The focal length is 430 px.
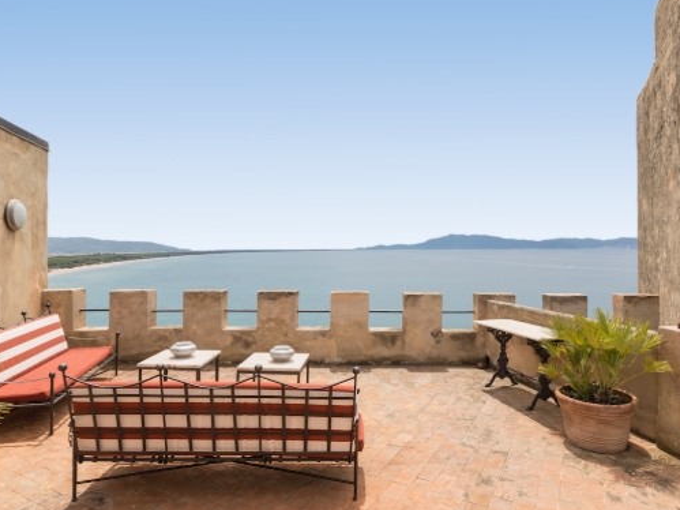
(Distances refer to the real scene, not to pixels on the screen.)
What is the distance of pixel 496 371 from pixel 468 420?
7.35 feet

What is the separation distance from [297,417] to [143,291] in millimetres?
5933

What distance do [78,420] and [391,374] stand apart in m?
5.37

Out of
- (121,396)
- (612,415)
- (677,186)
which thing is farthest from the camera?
(677,186)

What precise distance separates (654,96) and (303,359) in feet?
29.3

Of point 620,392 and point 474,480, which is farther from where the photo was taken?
point 620,392

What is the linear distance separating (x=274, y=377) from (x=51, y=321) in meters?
3.83

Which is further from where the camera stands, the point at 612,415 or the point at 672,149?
the point at 672,149

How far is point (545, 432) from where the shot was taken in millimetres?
5430

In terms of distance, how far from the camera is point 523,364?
24.9ft

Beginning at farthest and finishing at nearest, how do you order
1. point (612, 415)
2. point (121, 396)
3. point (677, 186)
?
point (677, 186), point (612, 415), point (121, 396)

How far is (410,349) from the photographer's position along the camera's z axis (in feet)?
28.4

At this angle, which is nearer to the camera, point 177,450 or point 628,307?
point 177,450

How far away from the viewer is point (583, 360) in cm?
513

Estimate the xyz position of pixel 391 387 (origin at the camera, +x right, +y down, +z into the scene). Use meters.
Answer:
(0.85, 2.18, 7.14)

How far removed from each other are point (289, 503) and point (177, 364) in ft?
9.21

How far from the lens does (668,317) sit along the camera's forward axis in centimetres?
808

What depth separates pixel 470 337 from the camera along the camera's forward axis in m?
8.68

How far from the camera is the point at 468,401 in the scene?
651 cm

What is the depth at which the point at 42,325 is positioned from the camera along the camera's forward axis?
6.87 meters

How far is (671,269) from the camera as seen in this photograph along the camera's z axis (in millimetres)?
7954

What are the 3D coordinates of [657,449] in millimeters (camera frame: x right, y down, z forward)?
(3634, 2223, 5013)

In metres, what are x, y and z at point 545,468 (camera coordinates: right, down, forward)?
(2.11, 2.19, 4.49)
